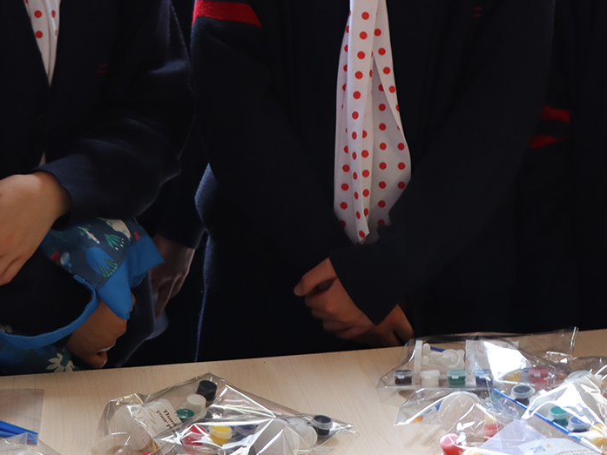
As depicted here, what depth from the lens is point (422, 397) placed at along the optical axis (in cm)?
135

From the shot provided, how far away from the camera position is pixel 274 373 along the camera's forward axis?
4.68ft

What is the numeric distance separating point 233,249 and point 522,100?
47 cm

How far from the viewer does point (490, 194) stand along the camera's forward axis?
5.20ft

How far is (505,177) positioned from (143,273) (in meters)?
0.50

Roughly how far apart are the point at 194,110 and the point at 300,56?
166mm

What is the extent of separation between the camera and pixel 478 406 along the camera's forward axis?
4.30 feet

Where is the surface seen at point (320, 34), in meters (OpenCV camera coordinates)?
(0.02, -0.27, 1.59)

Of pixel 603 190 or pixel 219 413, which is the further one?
pixel 603 190

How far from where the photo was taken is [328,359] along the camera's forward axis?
1.46 m

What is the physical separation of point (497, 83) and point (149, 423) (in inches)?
26.1

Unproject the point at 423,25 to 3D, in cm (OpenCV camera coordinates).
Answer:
(16, -28, 159)

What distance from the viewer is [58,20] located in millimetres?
1494

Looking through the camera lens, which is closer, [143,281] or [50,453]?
[50,453]

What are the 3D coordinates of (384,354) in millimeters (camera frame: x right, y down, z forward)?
(100, 156, 1472)

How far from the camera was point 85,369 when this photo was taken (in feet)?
5.11

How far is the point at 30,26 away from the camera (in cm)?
147

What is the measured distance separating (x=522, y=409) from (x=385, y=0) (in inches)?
22.8

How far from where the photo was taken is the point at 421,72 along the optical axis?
1600 mm

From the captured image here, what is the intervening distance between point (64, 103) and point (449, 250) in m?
0.55

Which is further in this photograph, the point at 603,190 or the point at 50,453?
the point at 603,190
